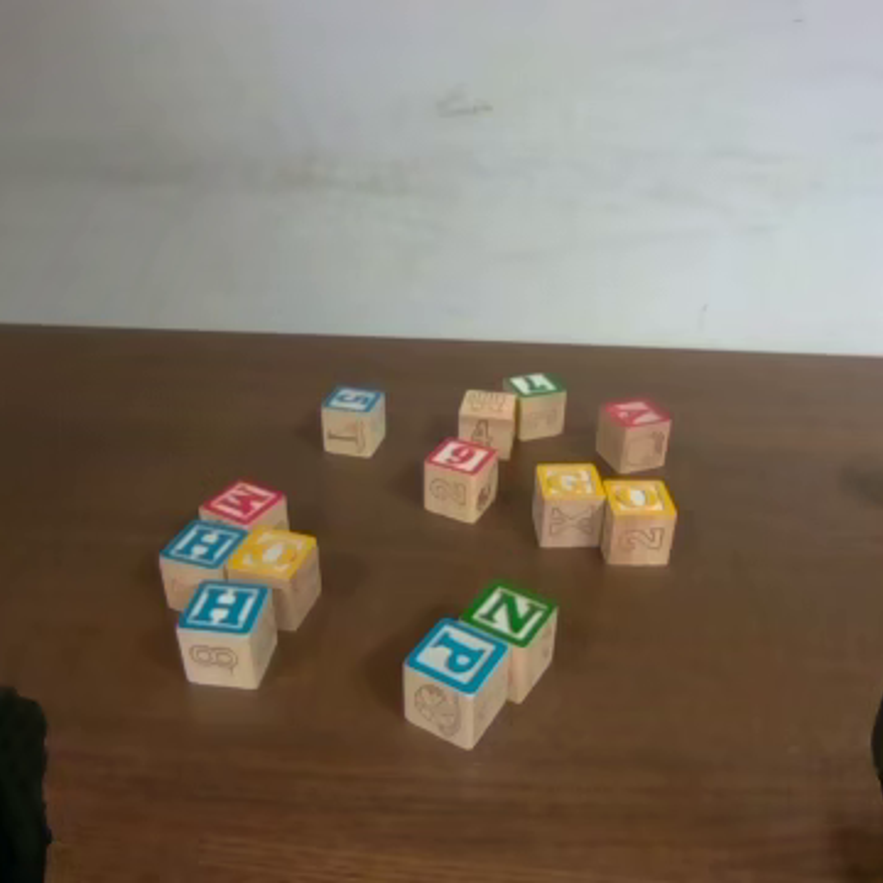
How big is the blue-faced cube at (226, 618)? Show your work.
True span ≈ 4.0 cm
Edge pixels: (226, 582), (226, 685)
Span in pixels = 685 - 582 = 103 px
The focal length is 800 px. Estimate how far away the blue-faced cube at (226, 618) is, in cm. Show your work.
Depth = focal length * true span / span in pixels = 800 * 4.0 / 103 = 31.1 cm
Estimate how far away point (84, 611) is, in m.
0.358
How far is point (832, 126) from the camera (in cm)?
52.4
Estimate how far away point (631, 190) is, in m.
0.555
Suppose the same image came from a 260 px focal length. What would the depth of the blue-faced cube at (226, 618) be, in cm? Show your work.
Depth = focal length * true span / span in pixels = 260 * 4.0 / 103 = 10.1 cm
